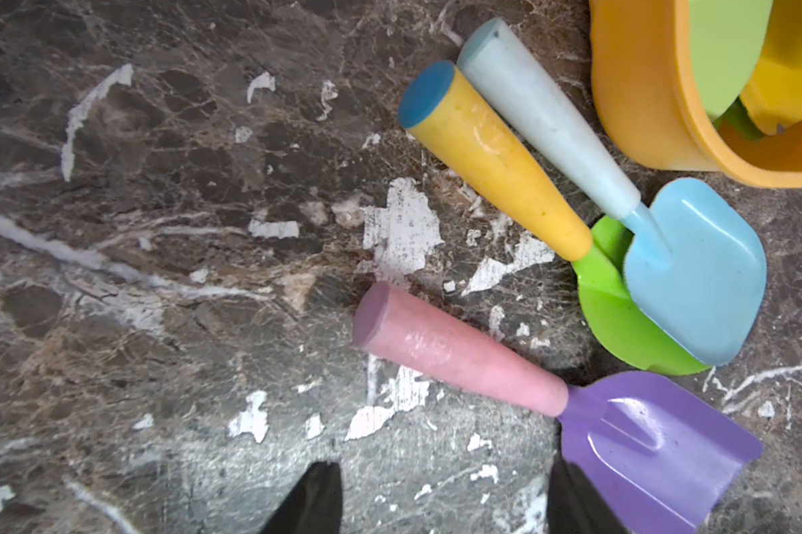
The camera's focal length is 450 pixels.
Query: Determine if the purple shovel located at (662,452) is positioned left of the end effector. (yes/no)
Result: No.
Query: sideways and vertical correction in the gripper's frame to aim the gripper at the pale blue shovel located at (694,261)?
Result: Right 12.6 cm, down 2.8 cm.
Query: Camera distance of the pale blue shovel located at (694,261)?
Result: 22.8 cm.
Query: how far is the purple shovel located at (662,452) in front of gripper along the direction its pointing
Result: 8.4 cm.
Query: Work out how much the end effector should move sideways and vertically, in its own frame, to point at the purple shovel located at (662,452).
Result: Right 10.4 cm, down 9.7 cm.
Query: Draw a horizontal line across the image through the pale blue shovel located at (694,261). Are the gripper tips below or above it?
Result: Below.
